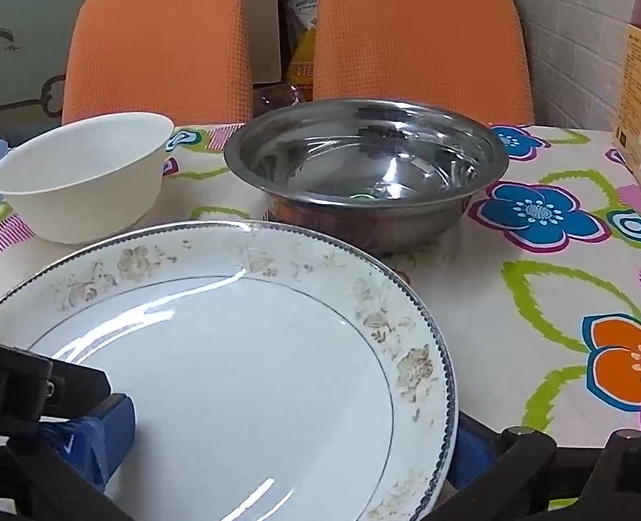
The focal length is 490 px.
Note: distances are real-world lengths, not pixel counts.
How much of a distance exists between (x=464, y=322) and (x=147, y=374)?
0.127 meters

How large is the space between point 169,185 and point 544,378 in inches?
9.97

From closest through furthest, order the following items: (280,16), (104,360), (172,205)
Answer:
(104,360)
(172,205)
(280,16)

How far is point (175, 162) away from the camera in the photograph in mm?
345

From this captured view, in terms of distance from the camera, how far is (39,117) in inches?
54.19

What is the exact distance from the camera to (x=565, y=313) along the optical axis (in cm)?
20.2

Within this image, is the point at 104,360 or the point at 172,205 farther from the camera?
the point at 172,205

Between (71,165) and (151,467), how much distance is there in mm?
238

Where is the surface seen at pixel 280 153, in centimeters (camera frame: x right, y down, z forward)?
(-2.2, -6.1, 27.7)

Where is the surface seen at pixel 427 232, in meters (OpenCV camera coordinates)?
(0.050, -0.013, 0.226)

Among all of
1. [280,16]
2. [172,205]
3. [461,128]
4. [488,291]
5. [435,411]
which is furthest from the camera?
[280,16]

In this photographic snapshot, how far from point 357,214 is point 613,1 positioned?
29.79 inches

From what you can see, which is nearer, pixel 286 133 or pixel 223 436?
pixel 223 436

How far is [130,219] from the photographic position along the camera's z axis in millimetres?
261

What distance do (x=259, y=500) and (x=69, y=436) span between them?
0.180 ft

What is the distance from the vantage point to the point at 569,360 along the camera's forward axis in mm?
179

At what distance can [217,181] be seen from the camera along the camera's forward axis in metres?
0.316

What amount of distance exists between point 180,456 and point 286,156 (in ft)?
0.613

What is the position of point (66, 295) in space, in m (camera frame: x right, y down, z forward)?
(-0.107, 0.014, 0.190)

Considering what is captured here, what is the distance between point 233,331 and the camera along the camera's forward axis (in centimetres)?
17.4

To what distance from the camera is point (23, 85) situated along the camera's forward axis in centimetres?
131.0

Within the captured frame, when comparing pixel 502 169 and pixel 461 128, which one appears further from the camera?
pixel 461 128

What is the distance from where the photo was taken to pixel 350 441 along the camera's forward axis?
13.5 centimetres
